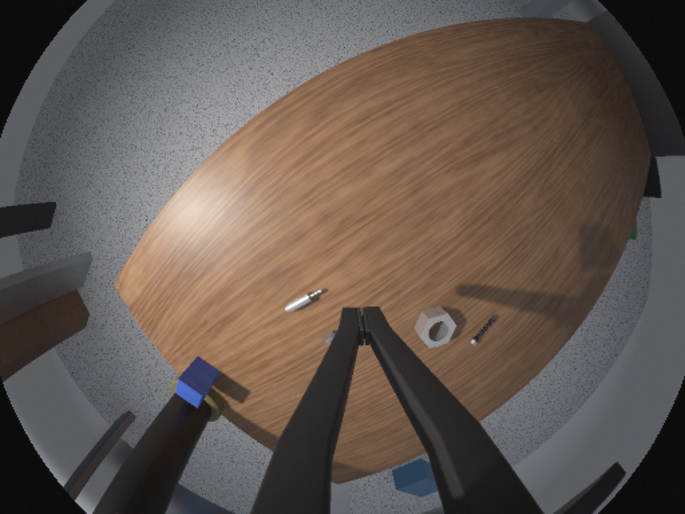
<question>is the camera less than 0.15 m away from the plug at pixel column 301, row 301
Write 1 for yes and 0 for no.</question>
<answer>0</answer>
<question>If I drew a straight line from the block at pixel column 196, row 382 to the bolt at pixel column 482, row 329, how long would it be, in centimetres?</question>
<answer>35.7 cm</answer>
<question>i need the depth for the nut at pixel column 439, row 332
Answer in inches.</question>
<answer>9.1 in</answer>
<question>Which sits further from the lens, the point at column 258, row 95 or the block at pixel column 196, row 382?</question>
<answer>the point at column 258, row 95</answer>
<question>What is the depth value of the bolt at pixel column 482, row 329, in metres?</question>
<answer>0.235 m</answer>
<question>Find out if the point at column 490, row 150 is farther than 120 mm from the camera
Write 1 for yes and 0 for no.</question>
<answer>1</answer>
